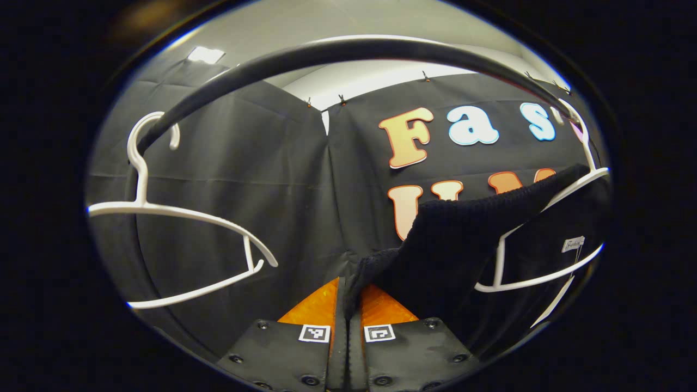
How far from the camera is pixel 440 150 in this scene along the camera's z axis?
0.698 m

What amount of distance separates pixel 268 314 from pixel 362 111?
4.300 feet

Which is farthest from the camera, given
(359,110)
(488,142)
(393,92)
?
(359,110)

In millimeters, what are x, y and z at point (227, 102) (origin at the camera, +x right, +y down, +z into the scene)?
(-499, -452, 482)

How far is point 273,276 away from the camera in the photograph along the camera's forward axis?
0.570 metres

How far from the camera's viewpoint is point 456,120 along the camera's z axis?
25.47 inches

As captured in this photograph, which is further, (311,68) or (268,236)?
(311,68)

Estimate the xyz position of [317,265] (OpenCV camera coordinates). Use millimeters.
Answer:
(-152, 376, 787)

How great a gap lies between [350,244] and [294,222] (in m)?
0.367

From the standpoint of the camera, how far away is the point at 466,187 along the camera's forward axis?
2.035 ft

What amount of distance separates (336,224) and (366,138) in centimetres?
58.0

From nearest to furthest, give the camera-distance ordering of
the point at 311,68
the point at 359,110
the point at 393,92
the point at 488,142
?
the point at 488,142 → the point at 393,92 → the point at 359,110 → the point at 311,68

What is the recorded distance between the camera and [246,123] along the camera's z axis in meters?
0.581

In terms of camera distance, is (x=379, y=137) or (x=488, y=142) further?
(x=379, y=137)

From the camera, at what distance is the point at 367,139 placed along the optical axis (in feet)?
3.091

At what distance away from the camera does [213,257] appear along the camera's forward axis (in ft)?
1.293

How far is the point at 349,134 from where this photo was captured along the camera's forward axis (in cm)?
101.8

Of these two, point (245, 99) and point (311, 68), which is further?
point (311, 68)

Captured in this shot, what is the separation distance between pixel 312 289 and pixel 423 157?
887mm

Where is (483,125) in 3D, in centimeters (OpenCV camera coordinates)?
(63.0, -38.6, 56.0)

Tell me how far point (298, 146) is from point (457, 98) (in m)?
0.905

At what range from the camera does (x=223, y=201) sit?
0.469 metres

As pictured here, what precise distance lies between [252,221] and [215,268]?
240 mm
